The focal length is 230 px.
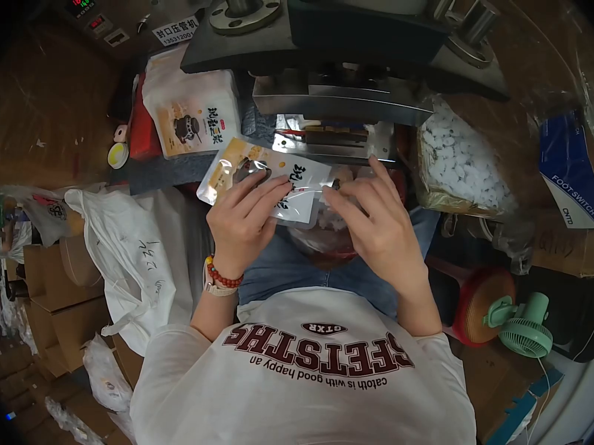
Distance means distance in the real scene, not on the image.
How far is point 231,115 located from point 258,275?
0.338 meters

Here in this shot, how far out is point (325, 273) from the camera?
52.8 cm

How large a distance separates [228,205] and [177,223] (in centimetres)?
34.7

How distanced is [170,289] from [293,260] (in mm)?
288

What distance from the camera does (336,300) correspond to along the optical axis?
340 millimetres

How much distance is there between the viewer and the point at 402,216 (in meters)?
0.203

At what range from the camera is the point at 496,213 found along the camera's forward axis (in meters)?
0.279

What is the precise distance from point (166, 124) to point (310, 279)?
454 mm

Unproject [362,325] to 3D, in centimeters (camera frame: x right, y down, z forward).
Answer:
(8.8, 13.9, 27.7)

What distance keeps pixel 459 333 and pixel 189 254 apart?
955mm

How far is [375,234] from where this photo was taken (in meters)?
0.192

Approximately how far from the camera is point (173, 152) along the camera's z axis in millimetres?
388

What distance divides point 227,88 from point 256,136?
0.106 m

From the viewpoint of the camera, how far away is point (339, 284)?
1.661 ft

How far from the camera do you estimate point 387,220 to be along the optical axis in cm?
19.3

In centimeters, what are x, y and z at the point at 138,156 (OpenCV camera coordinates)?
(-31.2, -13.2, 35.8)

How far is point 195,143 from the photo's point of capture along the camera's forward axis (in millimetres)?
382

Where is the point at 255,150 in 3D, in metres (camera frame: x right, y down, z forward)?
(-0.059, -0.102, 0.307)
